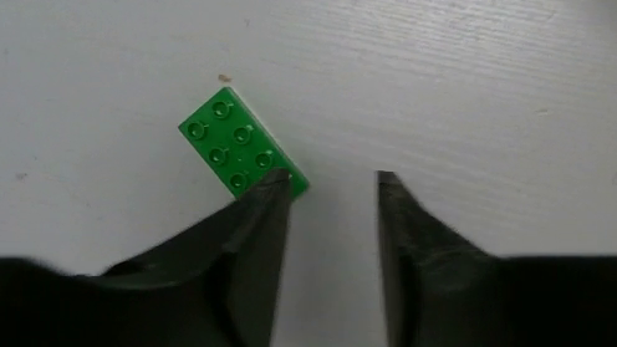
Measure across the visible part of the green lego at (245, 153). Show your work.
Actual size ≈ 3.3 cm
Endpoints: (217, 177), (269, 134)
Apparent size = √((269 − 217)² + (177 − 134)²) = 67 px
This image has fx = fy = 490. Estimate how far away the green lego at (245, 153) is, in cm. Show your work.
Depth = focal length × actual size ÷ apparent size = 490 × 3.3 ÷ 67 = 24.1 cm
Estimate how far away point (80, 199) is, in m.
0.25
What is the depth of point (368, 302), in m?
0.25
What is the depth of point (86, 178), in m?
0.25
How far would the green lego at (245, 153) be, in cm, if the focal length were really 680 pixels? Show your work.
Depth = focal length × actual size ÷ apparent size = 680 × 3.3 ÷ 67 = 33.5 cm
